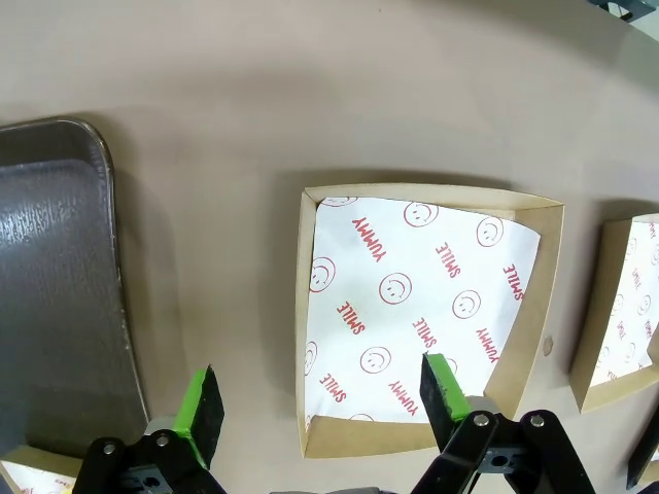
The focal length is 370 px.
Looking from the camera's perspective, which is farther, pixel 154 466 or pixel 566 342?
pixel 566 342

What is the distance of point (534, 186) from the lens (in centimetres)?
19.0

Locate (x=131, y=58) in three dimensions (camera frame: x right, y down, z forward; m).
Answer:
(-0.097, -0.095, 0.148)

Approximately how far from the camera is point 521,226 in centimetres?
18.8

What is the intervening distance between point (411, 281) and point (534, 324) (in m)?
0.08

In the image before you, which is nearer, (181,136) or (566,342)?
(181,136)

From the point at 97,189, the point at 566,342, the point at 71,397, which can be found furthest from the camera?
the point at 566,342

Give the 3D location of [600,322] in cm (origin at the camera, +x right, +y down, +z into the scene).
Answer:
(18.1, 4.7, 19.8)

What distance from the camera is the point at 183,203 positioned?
0.17m

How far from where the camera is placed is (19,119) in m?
0.14

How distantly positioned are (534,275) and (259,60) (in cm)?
18.0

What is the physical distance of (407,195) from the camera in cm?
16.9

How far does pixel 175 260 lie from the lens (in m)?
0.18

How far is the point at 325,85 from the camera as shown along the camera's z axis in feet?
0.54

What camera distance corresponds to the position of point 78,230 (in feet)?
0.54

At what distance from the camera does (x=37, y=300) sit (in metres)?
0.17

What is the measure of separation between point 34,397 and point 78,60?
0.705ft

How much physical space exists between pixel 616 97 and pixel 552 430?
228 millimetres

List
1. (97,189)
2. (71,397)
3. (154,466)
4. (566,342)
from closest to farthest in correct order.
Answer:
(154,466), (97,189), (71,397), (566,342)

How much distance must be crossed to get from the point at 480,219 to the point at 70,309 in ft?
0.76

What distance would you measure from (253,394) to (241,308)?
55 mm

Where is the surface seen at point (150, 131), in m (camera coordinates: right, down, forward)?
(-0.085, -0.058, 0.159)

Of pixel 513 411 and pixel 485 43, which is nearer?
pixel 485 43
